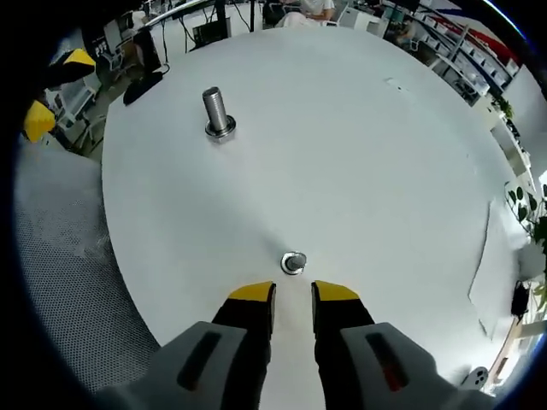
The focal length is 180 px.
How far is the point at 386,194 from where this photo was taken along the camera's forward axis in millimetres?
188

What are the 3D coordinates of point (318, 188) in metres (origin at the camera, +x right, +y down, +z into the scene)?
(0.033, -0.016, 0.184)

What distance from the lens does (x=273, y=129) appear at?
211 mm

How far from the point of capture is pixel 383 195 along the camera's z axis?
0.613ft

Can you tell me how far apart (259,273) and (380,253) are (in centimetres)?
12.2

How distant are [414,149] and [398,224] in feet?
0.454

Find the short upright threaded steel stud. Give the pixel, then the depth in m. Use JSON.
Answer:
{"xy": [294, 262], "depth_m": 0.153}

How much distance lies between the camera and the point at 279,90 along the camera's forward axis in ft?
0.802

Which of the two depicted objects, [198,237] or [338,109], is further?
[338,109]

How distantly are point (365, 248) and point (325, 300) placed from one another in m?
0.103

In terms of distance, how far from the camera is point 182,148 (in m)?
0.196

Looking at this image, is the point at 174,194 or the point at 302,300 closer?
the point at 302,300

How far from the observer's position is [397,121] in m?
0.243

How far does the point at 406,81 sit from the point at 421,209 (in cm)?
40.2

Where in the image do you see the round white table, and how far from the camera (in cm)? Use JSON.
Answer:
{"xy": [359, 154], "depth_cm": 20.6}

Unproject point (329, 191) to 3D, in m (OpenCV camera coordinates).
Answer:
(0.045, -0.012, 0.184)

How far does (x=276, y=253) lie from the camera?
0.520 feet

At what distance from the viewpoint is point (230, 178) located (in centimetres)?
18.3

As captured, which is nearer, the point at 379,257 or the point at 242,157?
the point at 379,257
